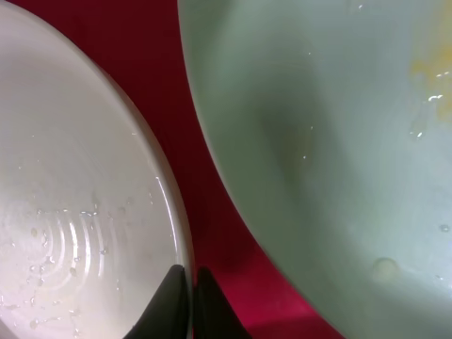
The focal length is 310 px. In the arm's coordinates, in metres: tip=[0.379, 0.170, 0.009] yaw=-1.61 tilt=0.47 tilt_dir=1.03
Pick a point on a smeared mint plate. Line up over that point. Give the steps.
Smeared mint plate: at (343, 141)
Going straight down, the gripper lands at: (210, 254)
Gap right in the picture: about 0.039 m
Gap up in the picture: about 0.044 m
Picture right, in the arm's axes = (cos(yaw), sin(yaw)) = (cos(-1.61), sin(-1.61)) = (-0.039, -0.999)
Picture up, in the arm's axes = (-sin(yaw), cos(yaw)) = (0.999, -0.039)
Move = gap right * picture right + gap up * picture up = 0.039 * (-0.039, -0.999) + 0.044 * (0.999, -0.039) = (0.042, -0.041) m
Goal = tip + move = (0.379, 0.170) + (0.042, -0.041) = (0.421, 0.129) m
Distance to move = sqrt(0.042^2 + (-0.041)^2) = 0.059 m
Lined up before the move (within 0.02 m)? 0.059 >= 0.02, so no
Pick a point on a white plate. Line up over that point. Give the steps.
White plate: at (32, 169)
Going straight down, the gripper lands at: (210, 254)
Gap right in the picture: about -0.083 m
Gap up in the picture: about 0.025 m
Picture right, in the arm's axes = (cos(yaw), sin(yaw)) = (cos(-1.61), sin(-1.61)) = (-0.039, -0.999)
Picture up, in the arm's axes = (-sin(yaw), cos(yaw)) = (0.999, -0.039)
Move = gap right * picture right + gap up * picture up = -0.083 * (-0.039, -0.999) + 0.025 * (0.999, -0.039) = (0.028, 0.082) m
Goal = tip + move = (0.379, 0.170) + (0.028, 0.082) = (0.407, 0.252) m
Distance to move = sqrt(0.028^2 + 0.082^2) = 0.087 m
Lined up before the move (within 0.02 m)? 0.087 >= 0.02, so no
